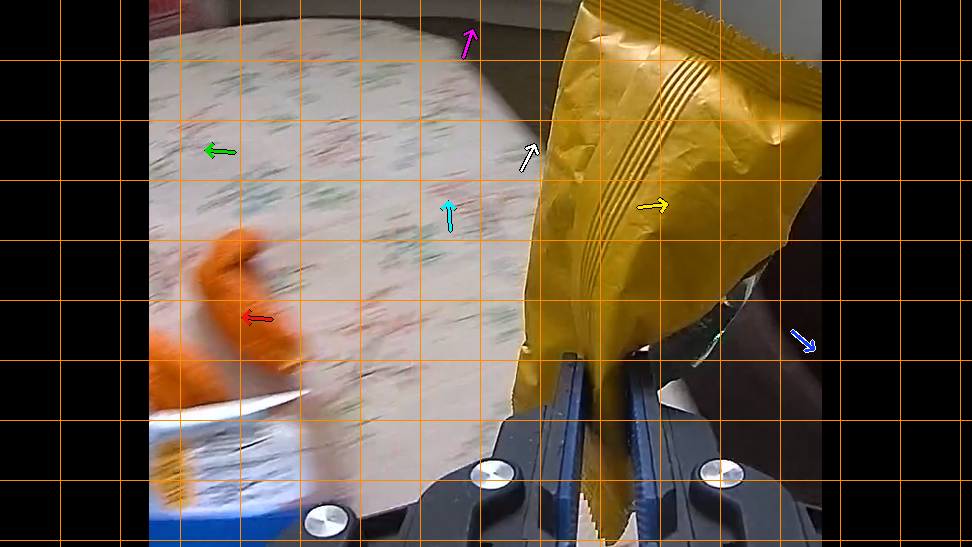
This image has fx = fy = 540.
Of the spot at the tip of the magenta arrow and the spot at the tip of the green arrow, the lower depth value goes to the spot at the tip of the green arrow.
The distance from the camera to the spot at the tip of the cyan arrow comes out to 0.337 metres.
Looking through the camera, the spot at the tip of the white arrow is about 0.389 metres away.
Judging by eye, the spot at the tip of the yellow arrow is 0.086 metres from the camera.
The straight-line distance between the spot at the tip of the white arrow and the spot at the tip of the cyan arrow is 0.093 metres.
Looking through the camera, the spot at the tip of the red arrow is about 0.244 metres away.
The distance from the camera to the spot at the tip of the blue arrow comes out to 0.481 metres.
